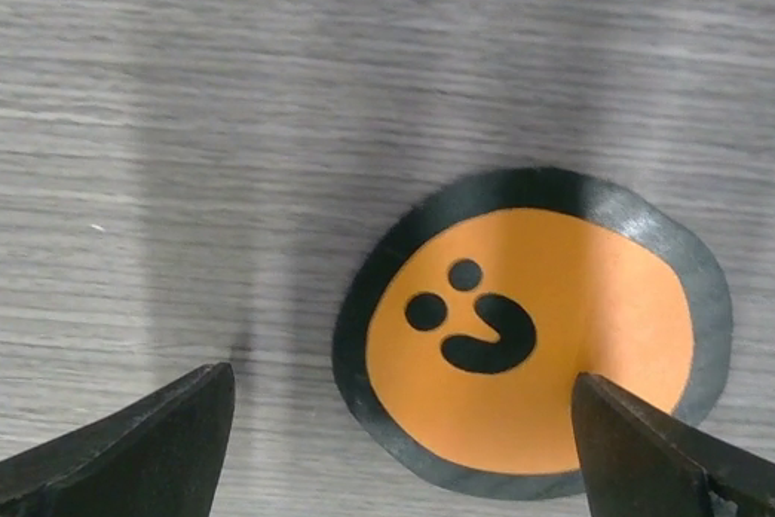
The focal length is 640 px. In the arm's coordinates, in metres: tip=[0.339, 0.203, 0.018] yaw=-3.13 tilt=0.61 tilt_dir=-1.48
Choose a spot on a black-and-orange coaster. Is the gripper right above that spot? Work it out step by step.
Black-and-orange coaster: at (533, 281)
Spot straight below the gripper: (397, 378)
Offset right in the picture: about 0.031 m
Offset up in the picture: about 0.025 m
Picture right, in the arm's axes = (cos(yaw), sin(yaw)) = (cos(-3.13), sin(-3.13)) = (-1.000, -0.012)
Picture up, in the arm's axes = (-sin(yaw), cos(yaw)) = (0.012, -1.000)
Move = offset right * picture right + offset up * picture up = 0.031 * (-1.000, -0.012) + 0.025 * (0.012, -1.000) = (-0.031, -0.025) m
Target = tip + move = (0.339, 0.203) + (-0.031, -0.025) = (0.308, 0.178) m
Distance to move = sqrt((-0.031)^2 + (-0.025)^2) = 0.040 m
Lined up (within 0.02 m)? 0.040 >= 0.02, so no
